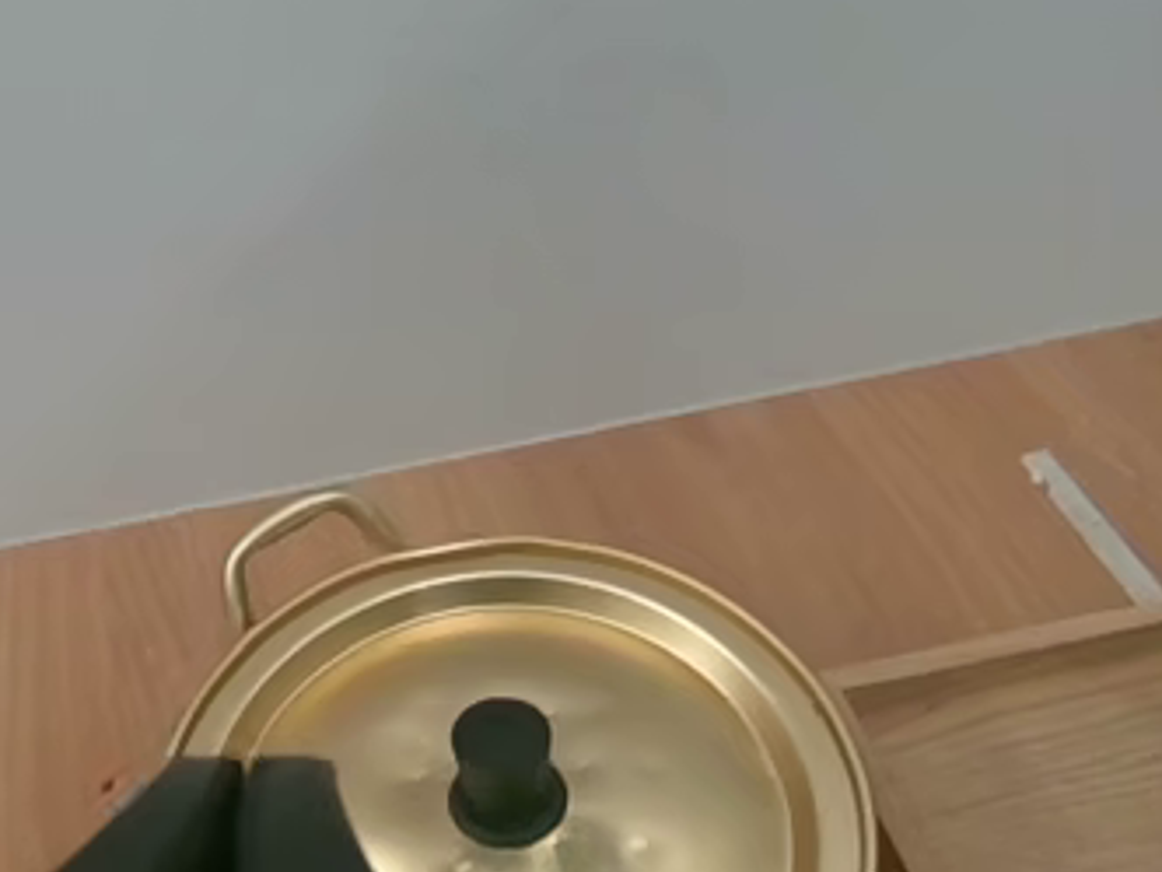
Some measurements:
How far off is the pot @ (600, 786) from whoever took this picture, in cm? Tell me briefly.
The camera is separated from the pot @ (600, 786) by 32.7 centimetres.
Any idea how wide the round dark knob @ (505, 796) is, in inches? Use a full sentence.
Side to side, the width of the round dark knob @ (505, 796) is about 0.8 inches.
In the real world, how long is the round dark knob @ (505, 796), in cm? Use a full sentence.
The physical length of the round dark knob @ (505, 796) comes to roughly 3.4 centimetres.
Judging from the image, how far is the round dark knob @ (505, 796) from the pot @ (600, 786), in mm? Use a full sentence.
A straight line from the round dark knob @ (505, 796) to the pot @ (600, 786) would be 39 millimetres long.
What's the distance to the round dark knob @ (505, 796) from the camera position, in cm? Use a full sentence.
The distance between the lens and the round dark knob @ (505, 796) is 29.8 centimetres.
